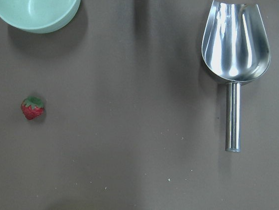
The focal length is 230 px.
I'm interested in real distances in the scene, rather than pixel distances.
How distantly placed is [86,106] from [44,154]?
0.100 metres

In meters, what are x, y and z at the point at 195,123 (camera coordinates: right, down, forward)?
(0.087, 0.029, 0.355)

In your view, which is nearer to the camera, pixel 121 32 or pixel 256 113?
pixel 256 113

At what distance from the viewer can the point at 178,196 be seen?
344 mm

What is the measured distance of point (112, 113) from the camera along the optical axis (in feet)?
1.194

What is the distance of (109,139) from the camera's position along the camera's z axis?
35.9 centimetres

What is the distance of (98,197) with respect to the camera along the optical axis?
350mm

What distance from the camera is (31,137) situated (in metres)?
0.366

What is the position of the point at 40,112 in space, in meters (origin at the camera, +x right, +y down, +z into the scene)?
(-0.151, 0.012, 0.353)

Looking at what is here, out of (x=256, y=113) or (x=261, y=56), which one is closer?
(x=261, y=56)

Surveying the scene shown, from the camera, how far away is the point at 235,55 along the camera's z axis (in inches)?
13.57

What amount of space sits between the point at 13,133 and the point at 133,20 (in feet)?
0.870

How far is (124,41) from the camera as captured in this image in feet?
1.236

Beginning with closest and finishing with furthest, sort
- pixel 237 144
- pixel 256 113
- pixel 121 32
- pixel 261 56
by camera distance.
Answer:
pixel 237 144, pixel 261 56, pixel 256 113, pixel 121 32

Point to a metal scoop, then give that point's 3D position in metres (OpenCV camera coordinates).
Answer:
(235, 47), at (0.146, -0.086, 0.347)

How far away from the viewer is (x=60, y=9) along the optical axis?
38.1cm

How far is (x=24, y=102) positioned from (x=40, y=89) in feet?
0.120

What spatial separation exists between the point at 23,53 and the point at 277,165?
1.433 feet
